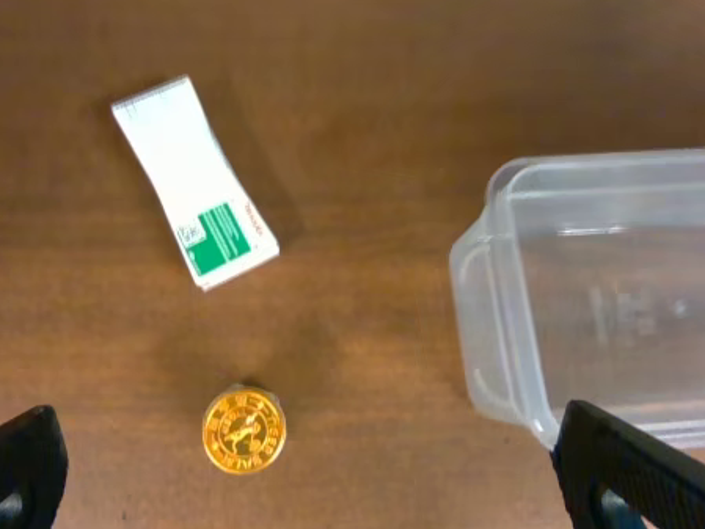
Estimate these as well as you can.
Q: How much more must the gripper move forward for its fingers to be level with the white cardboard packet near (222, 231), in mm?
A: 194
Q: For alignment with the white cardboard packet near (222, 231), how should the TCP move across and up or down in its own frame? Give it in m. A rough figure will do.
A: left: 0.05 and down: 0.05
